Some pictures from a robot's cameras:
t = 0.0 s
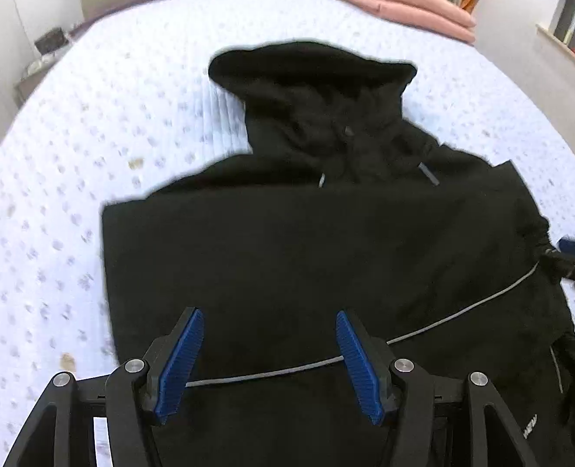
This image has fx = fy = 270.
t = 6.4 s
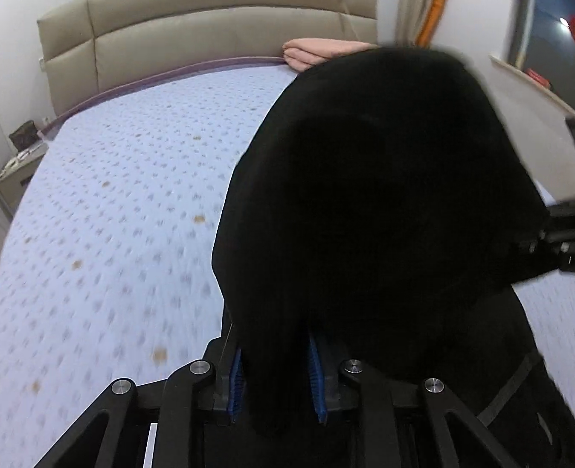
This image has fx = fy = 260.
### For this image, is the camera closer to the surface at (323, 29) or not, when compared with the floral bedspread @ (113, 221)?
No

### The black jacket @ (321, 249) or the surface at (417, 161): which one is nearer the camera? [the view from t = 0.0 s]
The black jacket @ (321, 249)

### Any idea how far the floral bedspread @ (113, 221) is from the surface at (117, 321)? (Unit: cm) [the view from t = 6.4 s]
20 cm

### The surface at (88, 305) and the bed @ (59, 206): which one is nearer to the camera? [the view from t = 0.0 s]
The surface at (88, 305)

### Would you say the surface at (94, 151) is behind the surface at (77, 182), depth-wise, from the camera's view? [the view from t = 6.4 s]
Yes

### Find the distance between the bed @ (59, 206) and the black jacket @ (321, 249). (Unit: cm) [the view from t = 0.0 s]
31 cm

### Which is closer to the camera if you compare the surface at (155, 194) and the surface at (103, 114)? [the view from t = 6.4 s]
The surface at (155, 194)

